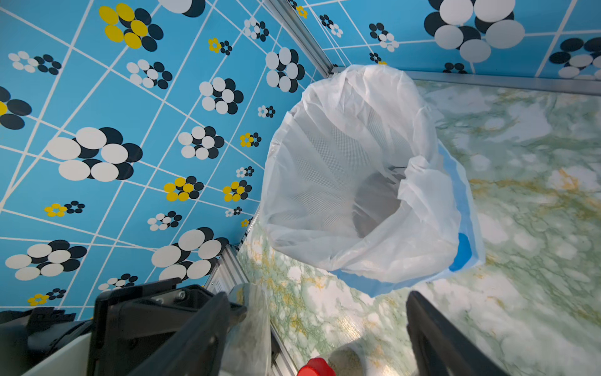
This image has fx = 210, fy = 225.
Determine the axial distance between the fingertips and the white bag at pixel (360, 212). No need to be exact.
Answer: approx. 33cm
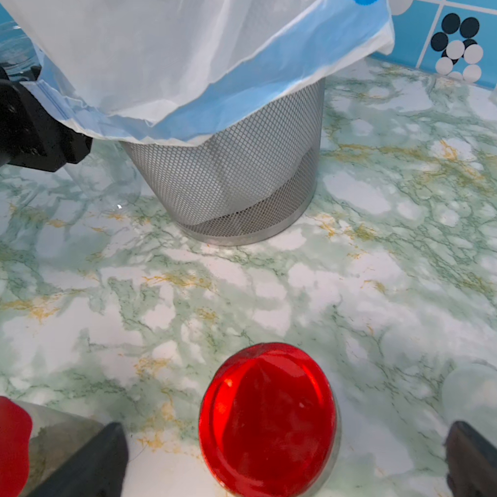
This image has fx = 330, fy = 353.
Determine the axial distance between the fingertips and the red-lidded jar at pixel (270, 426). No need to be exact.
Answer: approx. 4cm
